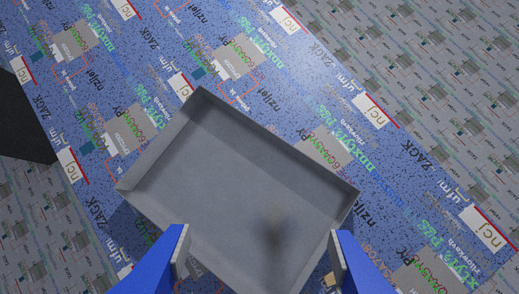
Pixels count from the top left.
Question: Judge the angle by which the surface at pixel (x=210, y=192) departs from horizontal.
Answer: around 0°

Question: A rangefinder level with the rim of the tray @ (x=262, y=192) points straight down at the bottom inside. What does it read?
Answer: around 54 mm

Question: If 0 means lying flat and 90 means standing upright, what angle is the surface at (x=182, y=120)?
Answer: around 90°

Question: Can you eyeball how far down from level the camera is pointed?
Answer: around 75°

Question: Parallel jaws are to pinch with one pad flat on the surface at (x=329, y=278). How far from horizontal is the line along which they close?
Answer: around 89°

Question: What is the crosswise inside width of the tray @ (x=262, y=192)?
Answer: around 237 mm

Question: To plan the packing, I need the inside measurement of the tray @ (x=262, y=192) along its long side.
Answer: around 342 mm

